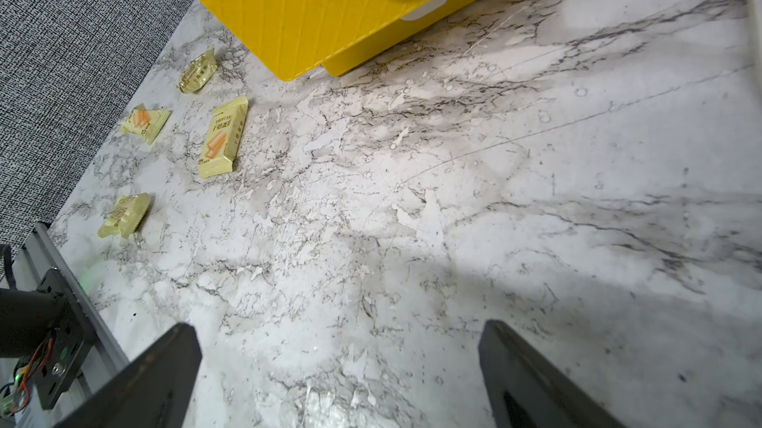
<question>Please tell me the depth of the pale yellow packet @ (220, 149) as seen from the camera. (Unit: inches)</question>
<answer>12.6</answer>
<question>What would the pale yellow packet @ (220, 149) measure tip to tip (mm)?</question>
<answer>88</answer>
